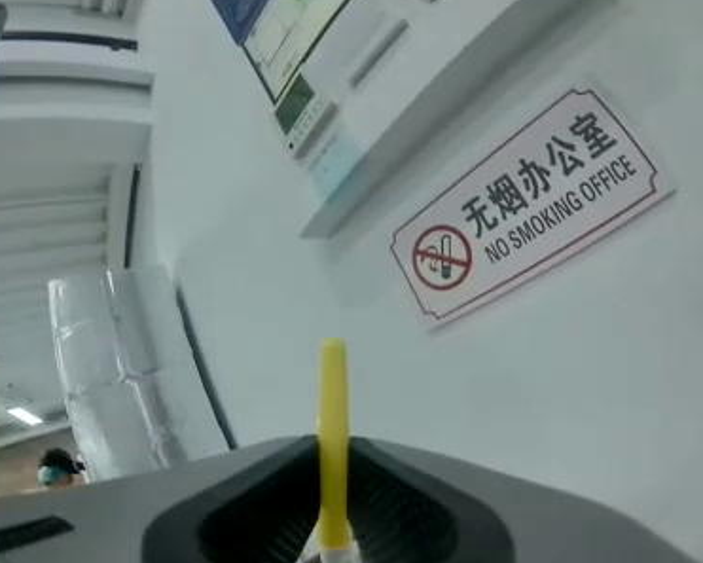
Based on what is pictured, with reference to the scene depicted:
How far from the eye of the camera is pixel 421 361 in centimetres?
30.8

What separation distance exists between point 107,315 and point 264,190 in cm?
59.9

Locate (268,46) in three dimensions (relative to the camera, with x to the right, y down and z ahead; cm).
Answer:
(-12.5, -36.9, 37.1)

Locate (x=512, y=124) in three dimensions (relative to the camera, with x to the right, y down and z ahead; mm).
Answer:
(145, -143, 225)

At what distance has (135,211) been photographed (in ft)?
4.602

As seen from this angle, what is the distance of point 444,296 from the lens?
28.6 centimetres

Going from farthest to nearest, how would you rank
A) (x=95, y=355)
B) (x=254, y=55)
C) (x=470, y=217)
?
(x=95, y=355), (x=254, y=55), (x=470, y=217)

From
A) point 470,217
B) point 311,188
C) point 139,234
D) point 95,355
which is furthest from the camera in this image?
point 139,234

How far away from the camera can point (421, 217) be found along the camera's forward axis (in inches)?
11.71

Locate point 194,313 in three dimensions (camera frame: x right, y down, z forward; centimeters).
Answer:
(-45.8, 9.0, 76.3)

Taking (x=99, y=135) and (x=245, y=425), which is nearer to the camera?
(x=245, y=425)

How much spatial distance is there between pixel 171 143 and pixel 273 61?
0.708 meters

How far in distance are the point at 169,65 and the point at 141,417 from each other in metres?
1.274

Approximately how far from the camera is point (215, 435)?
25.96 inches

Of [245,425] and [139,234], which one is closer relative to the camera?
[245,425]

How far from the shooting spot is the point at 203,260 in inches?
27.14

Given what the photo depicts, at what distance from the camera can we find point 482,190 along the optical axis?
0.828 ft

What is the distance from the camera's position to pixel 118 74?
92.9 centimetres

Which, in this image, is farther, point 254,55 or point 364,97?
point 254,55

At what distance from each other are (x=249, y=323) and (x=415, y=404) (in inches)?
14.81

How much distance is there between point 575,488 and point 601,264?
20.9cm

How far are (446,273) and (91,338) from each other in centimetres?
84.9

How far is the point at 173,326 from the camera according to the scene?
2.452ft
